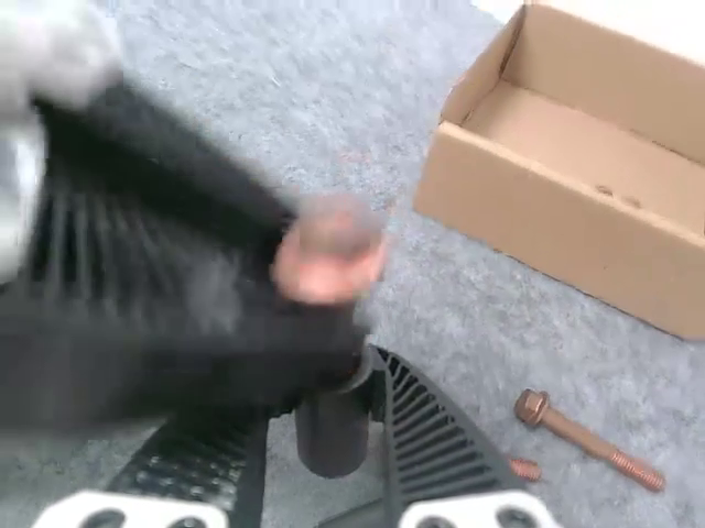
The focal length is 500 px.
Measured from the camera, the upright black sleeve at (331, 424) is 12.0cm away.
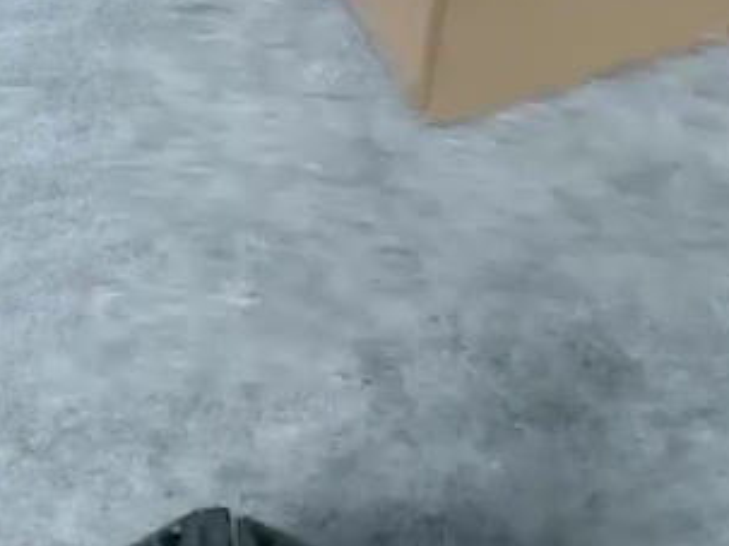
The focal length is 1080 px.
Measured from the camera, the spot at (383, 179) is 21.4cm away.
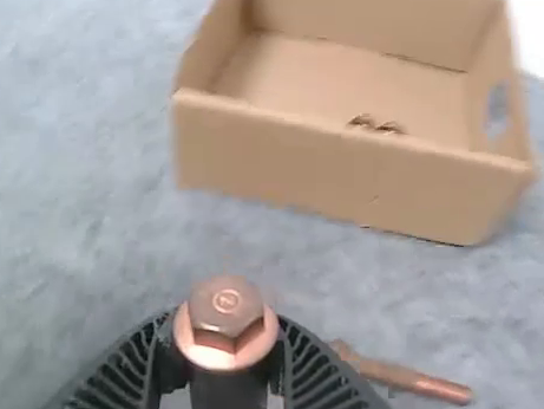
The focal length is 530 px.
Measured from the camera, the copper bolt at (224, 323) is 10.2cm away.
